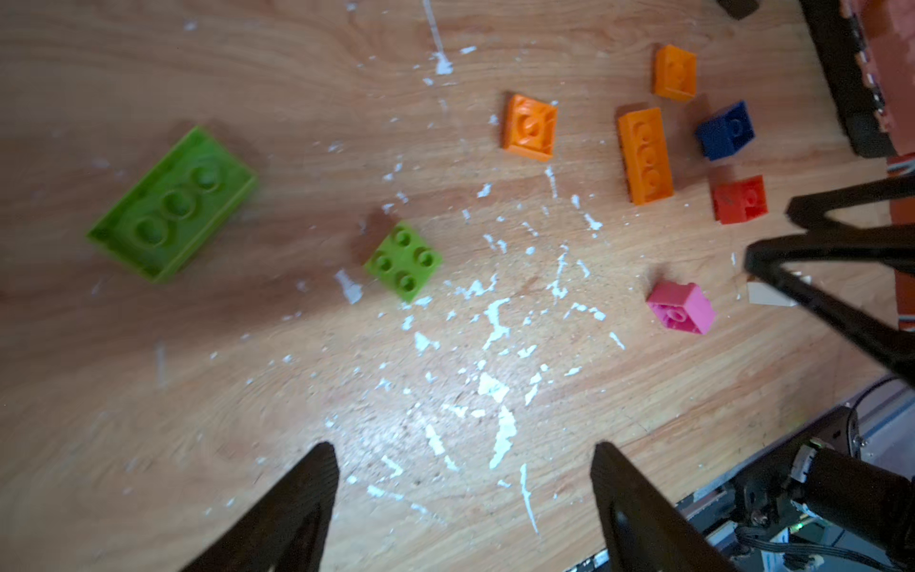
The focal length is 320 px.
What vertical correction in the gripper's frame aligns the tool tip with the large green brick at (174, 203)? Move the gripper 4.9 centimetres up.
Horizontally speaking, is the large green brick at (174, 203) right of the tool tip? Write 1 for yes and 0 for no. 0
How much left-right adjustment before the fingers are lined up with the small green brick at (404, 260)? 3.2 centimetres left, more or less.
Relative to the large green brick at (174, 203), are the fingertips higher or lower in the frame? The fingertips are lower in the frame.
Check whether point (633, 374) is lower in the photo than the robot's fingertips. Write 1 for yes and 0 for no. 0.
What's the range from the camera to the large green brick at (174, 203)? Around 15.0 centimetres.
